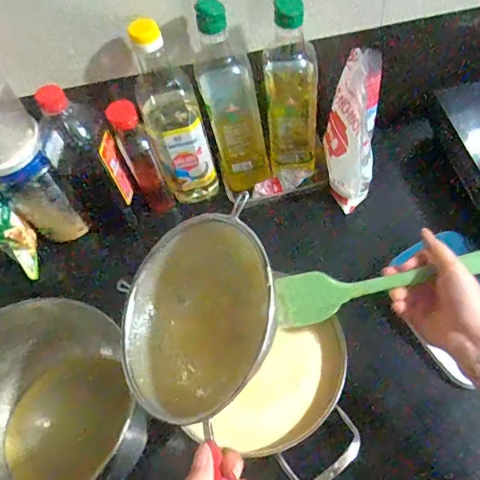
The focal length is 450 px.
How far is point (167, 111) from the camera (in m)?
0.584
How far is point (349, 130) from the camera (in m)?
0.631
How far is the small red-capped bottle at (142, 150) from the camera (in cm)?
64.1
